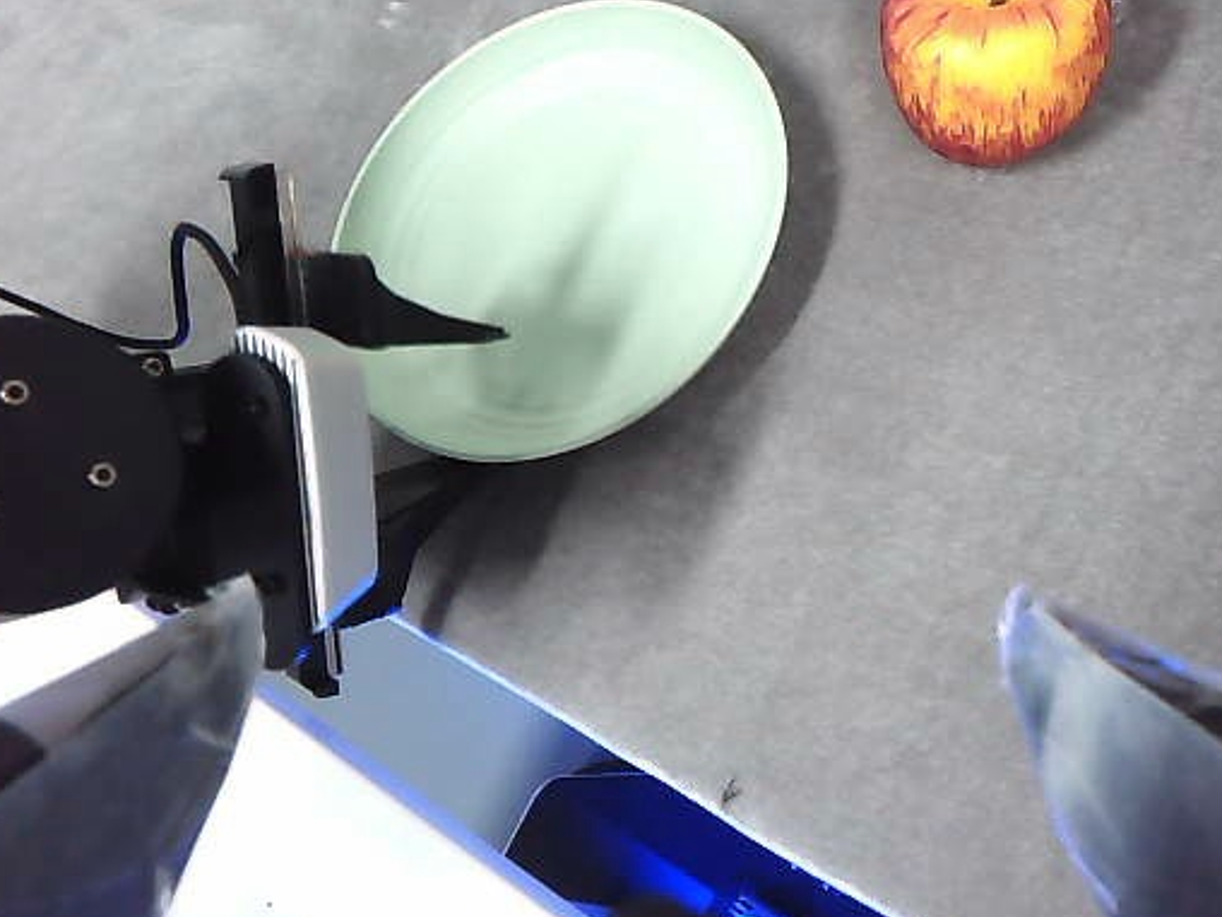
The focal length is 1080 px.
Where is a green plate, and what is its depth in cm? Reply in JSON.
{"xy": [576, 191], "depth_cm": 45.0}
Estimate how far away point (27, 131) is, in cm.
63.3
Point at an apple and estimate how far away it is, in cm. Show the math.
Position in the image: (997, 6)
Opposite edges: (881, 34), (1110, 34)
Size in pixels = 1110 - 881 = 229 px
Actual size: about 6.7 cm
Depth = focal length * actual size / size in pixels = 1080 * 6.7 / 229 = 31.6 cm
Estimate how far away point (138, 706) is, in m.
0.101
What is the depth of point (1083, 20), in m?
0.319
